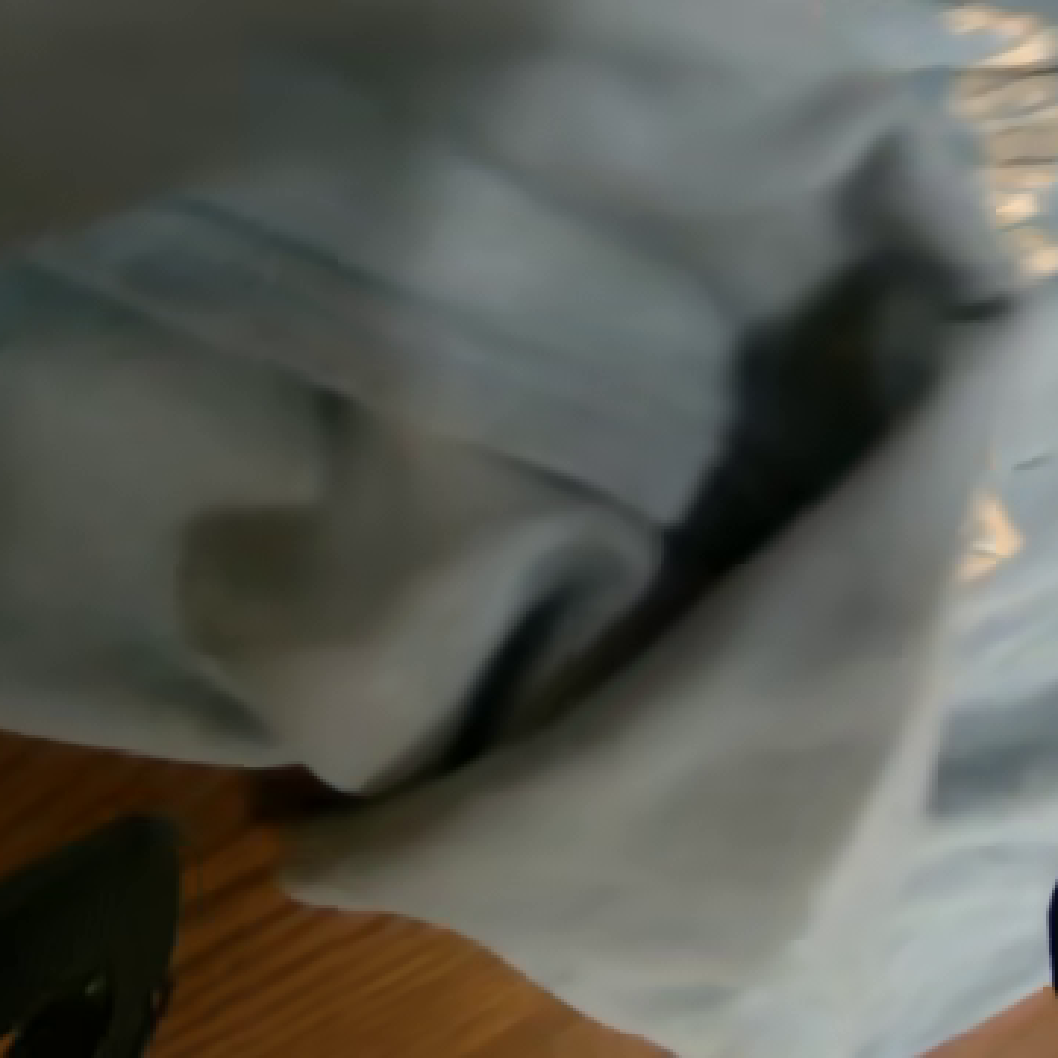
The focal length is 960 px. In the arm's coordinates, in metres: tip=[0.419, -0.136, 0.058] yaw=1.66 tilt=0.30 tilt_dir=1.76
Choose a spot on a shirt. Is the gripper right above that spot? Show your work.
Shirt: at (650, 648)
Where the gripper would land: (505, 592)
Offset right in the picture ≈ 0.025 m
Offset up in the picture ≈ -0.015 m
Picture right, in the arm's axes = (cos(yaw), sin(yaw)) = (cos(1.66), sin(1.66)) = (-0.089, 0.996)
Picture up, in the arm's axes = (-sin(yaw), cos(yaw)) = (-0.996, -0.089)
Move = offset right × picture right + offset up × picture up = 0.025 × (-0.089, 0.996) + (-0.015) × (-0.996, -0.089) = (0.013, 0.026) m
New position = tip + move = (0.419, -0.136) + (0.013, 0.026) = (0.432, -0.110) m
Length of the move = √(0.013² + 0.026²) = 0.029 m
Lined up (within 0.02 m)? 0.029 ≥ 0.02, so no
